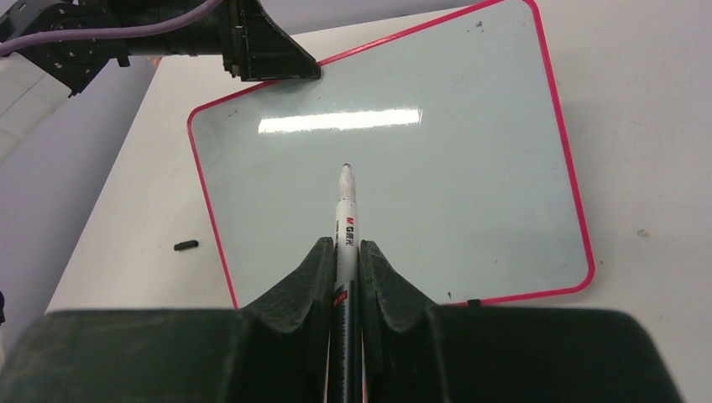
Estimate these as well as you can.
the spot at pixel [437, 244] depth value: 0.386 m.
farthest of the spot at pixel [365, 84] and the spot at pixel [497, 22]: The spot at pixel [365, 84].
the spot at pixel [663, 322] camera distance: 0.350 m.
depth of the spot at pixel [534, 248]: 0.345 m.
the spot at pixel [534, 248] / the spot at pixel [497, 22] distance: 0.215 m.
